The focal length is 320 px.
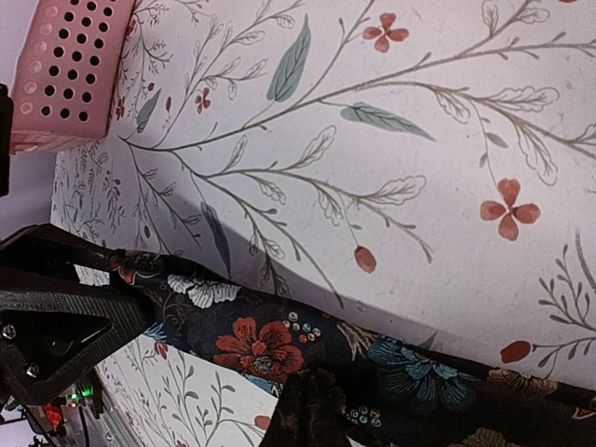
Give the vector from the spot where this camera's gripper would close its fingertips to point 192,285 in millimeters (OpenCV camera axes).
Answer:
(-38, -31, 9)

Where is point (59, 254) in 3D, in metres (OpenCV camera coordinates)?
(-0.116, 0.016, 0.122)

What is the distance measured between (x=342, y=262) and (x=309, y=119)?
0.05m

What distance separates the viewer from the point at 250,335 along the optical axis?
9.7cm

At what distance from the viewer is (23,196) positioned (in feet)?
1.21

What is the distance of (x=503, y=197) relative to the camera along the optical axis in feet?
0.22

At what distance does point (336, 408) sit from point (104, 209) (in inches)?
8.43

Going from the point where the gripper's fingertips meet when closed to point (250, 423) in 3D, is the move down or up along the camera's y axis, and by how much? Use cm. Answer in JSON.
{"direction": "down", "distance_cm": 3.6}

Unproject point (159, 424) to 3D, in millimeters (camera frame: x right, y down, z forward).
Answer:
(-97, 141, 175)

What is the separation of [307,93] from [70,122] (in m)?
0.19

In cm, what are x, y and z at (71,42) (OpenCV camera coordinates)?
(-16.8, -13.1, 16.5)

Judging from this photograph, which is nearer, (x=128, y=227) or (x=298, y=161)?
(x=298, y=161)

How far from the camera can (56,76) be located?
164mm

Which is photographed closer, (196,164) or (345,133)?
(345,133)

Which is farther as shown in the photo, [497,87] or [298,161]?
[298,161]

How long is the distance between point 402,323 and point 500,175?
0.155 ft

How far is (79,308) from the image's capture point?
0.329ft

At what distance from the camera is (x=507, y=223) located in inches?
2.59

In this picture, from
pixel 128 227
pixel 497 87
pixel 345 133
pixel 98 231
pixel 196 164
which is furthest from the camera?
pixel 98 231

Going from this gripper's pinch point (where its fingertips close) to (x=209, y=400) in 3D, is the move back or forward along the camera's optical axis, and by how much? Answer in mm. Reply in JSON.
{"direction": "forward", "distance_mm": 42}

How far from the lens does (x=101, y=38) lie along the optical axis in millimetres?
186

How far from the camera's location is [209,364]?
0.13 m

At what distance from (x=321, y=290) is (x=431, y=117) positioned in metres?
0.06

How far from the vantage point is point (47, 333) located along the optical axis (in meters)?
0.11

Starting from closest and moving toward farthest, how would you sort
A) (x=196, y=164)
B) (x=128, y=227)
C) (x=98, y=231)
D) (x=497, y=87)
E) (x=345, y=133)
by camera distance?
(x=497, y=87) → (x=345, y=133) → (x=196, y=164) → (x=128, y=227) → (x=98, y=231)

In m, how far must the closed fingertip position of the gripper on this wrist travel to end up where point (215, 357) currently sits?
0.03

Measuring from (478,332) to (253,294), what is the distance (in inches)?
2.65
